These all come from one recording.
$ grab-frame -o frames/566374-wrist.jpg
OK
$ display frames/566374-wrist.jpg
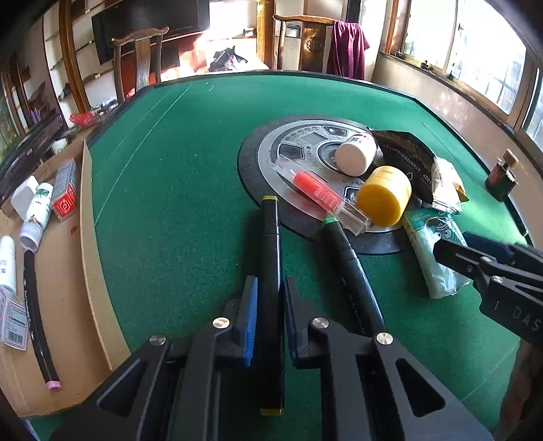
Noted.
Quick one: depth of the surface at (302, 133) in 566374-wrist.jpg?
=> 23.9 cm
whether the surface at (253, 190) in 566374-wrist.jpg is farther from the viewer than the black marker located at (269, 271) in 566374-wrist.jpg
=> Yes
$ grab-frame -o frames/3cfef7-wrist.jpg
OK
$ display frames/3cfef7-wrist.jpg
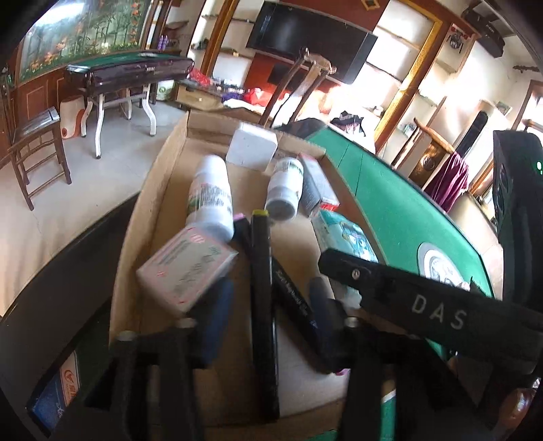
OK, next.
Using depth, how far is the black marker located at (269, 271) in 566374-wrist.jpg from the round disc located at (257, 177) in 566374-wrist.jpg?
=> 9.9 cm
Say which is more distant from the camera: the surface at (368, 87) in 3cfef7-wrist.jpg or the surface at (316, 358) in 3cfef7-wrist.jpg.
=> The surface at (368, 87) in 3cfef7-wrist.jpg
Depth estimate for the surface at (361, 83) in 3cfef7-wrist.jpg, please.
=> 158.4 cm
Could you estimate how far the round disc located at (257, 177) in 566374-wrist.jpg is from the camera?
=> 18.8 cm
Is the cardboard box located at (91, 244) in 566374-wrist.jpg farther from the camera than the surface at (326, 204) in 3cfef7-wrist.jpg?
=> No
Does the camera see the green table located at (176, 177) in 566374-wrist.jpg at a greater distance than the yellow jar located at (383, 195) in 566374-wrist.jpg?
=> Yes
